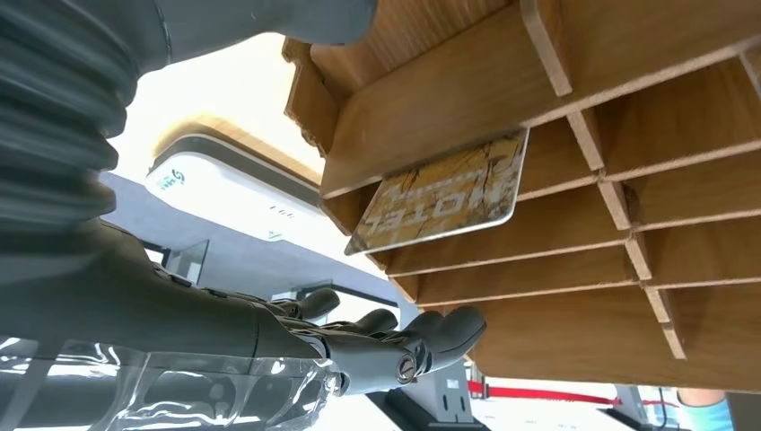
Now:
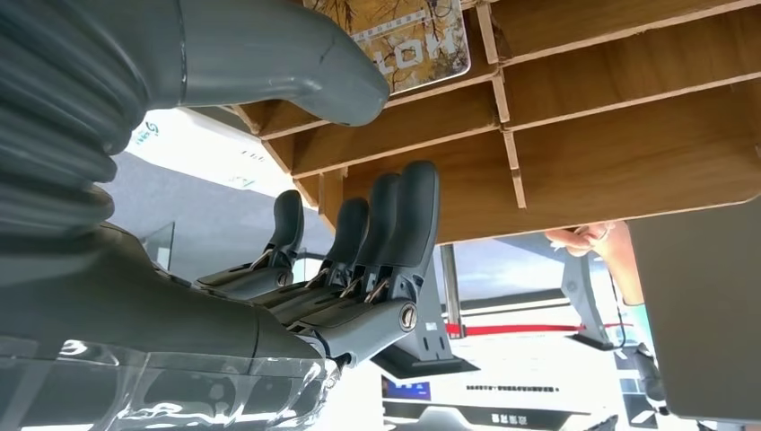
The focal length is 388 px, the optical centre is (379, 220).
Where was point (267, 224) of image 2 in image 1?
[298, 254]
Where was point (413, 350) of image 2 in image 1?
[431, 408]
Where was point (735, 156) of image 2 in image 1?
out of view
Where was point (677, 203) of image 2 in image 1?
out of view
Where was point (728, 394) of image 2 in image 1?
out of view
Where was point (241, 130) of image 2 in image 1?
[273, 185]
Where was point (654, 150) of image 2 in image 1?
out of view
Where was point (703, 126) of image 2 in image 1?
out of view
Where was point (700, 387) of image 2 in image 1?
out of view
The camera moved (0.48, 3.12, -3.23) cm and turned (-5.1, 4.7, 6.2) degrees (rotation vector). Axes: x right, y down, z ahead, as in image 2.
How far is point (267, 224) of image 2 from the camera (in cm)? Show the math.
Match in image 1: (298, 254)
Lens distortion: small
Corrected for the turn = (298, 254) rotated by (5.1, -4.7, -6.2) degrees = (267, 230)
Shift in y = 230 − 224 = 6 px, too small to triangulate
Estimated depth ≈ 287.8 cm
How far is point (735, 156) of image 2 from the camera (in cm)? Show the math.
Match in image 1: out of view, so can't triangulate
Estimated depth ≈ 17.6 cm
